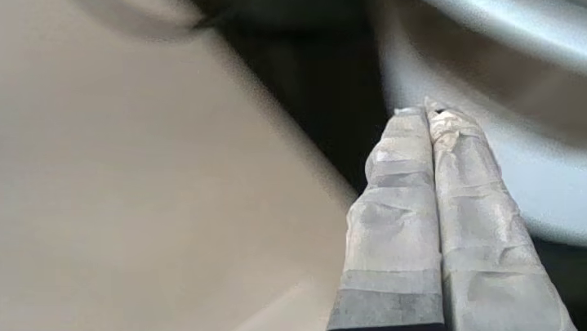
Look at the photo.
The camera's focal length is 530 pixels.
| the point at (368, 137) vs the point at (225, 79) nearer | the point at (368, 137) |
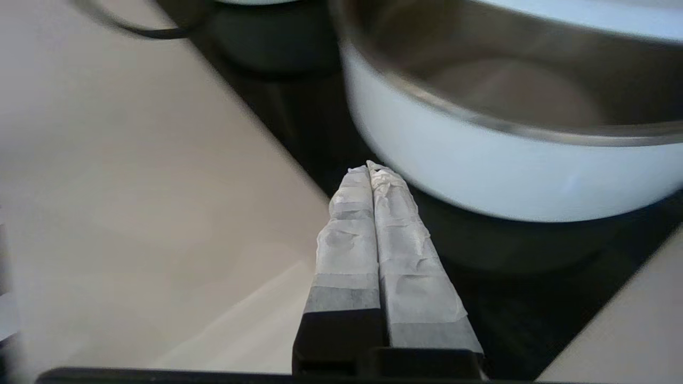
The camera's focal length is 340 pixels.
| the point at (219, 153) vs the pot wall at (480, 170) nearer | the pot wall at (480, 170) |
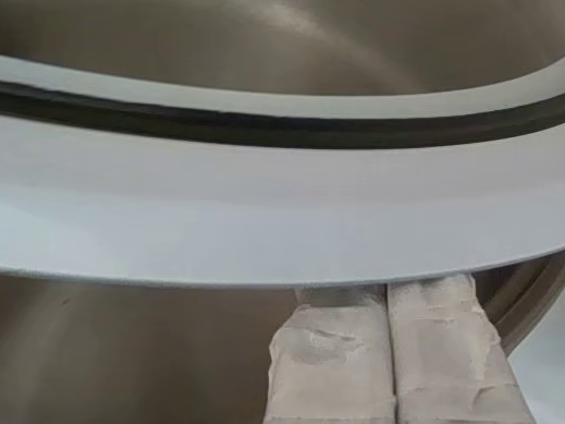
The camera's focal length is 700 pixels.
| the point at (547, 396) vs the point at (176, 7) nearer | the point at (547, 396) |
